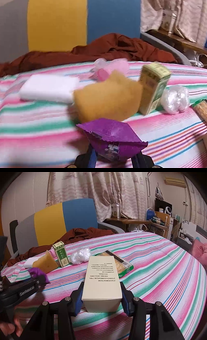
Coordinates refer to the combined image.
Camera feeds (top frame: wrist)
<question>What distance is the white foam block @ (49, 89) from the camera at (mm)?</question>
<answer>181 mm.</answer>
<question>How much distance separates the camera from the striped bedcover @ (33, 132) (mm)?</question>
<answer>135 mm.</answer>
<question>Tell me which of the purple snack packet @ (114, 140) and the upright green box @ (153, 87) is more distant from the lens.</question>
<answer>The upright green box.</answer>
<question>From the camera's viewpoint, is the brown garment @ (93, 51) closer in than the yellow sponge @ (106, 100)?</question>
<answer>No.</answer>
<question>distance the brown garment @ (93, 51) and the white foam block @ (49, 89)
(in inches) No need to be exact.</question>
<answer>11 in.</answer>
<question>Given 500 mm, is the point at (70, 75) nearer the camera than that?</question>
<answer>Yes.</answer>
